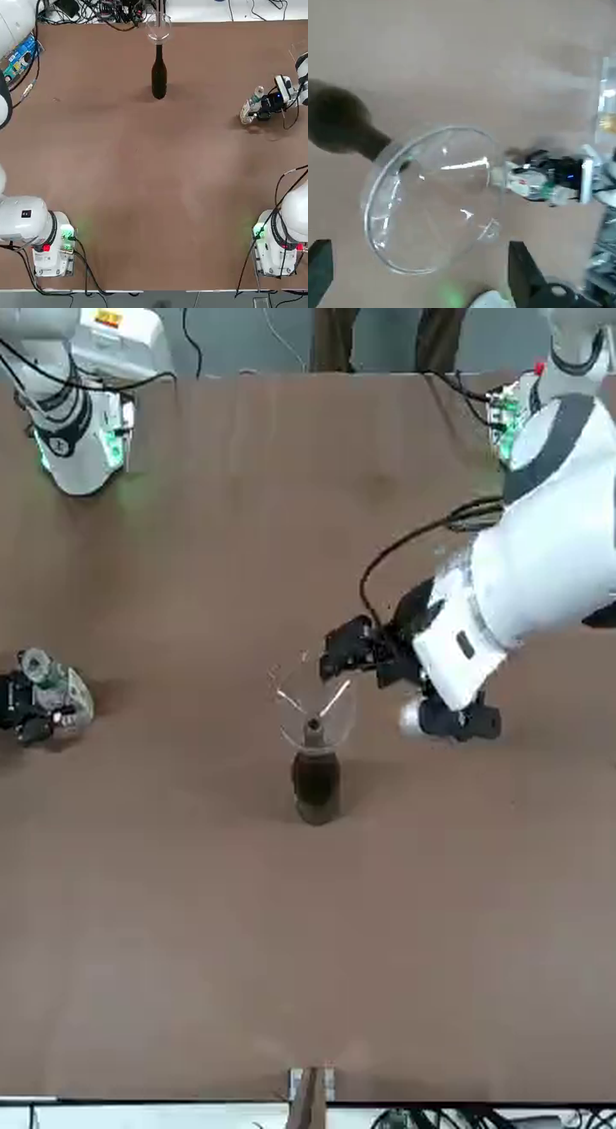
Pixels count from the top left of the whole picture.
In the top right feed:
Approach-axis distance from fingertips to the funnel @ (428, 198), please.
2.4 in ahead.
